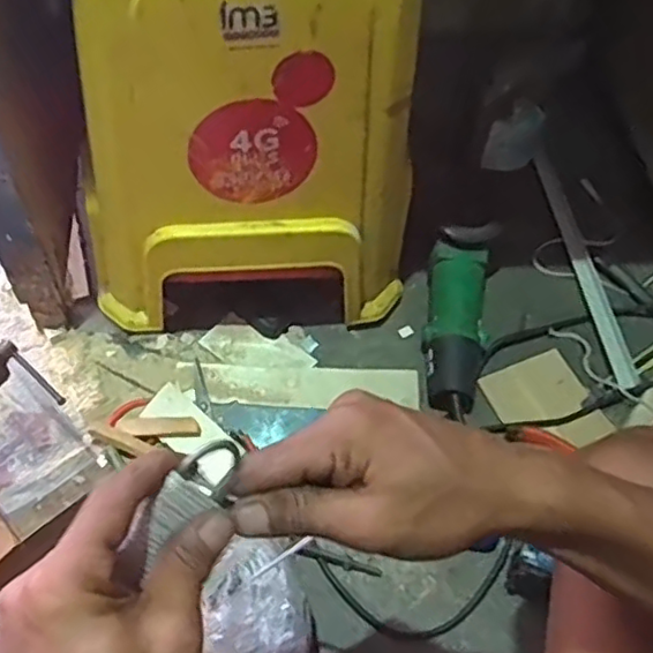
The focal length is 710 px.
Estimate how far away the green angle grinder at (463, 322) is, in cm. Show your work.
Endpoints: (472, 227), (451, 419)
Physical size ~ 22.5 cm
Size in pixels = sqrt((472 - 451)**2 + (419 - 227)**2) = 193 px
Distance from the camera = focal length * physical size / size in pixels = 710 * 22.5 / 193 = 82.8 cm
